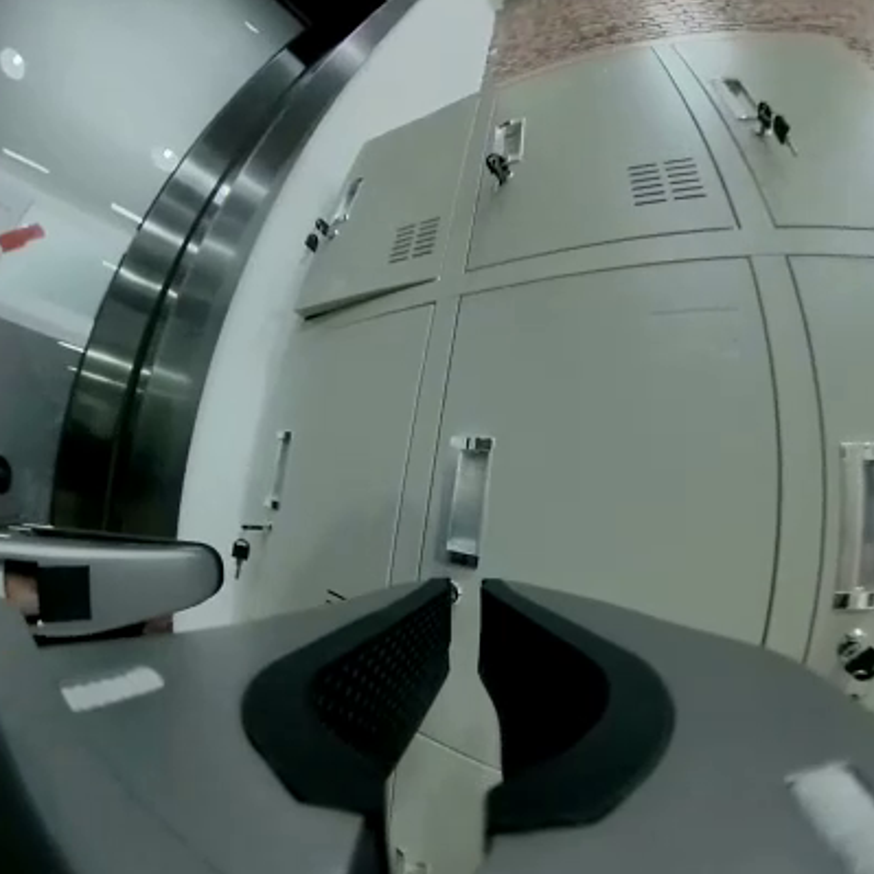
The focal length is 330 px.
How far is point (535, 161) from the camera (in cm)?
33.1
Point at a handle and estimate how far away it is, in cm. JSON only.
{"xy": [472, 450], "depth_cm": 28.1}
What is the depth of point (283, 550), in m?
0.375
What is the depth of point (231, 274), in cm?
40.7
